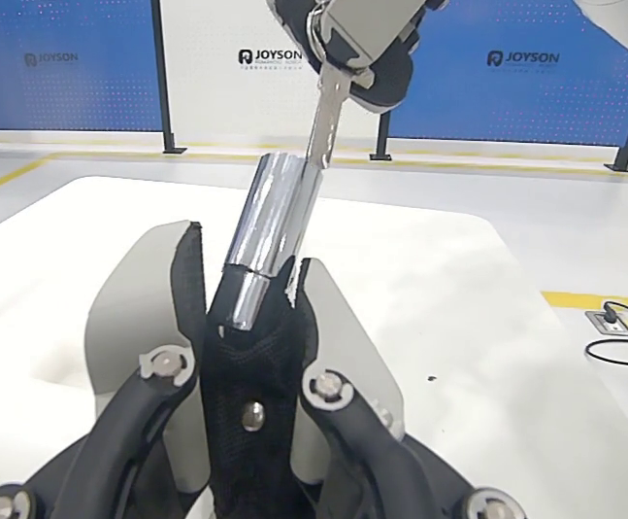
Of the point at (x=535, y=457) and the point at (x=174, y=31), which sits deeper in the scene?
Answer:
point at (x=174, y=31)
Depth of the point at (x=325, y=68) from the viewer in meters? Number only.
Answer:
0.14
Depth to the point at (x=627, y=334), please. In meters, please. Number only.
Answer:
1.50
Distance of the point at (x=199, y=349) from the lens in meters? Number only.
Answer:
0.10
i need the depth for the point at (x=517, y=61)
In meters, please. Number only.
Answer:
2.80
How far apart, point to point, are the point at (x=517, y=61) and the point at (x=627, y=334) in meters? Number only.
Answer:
1.90
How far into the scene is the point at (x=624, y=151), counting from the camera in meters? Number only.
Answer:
3.00
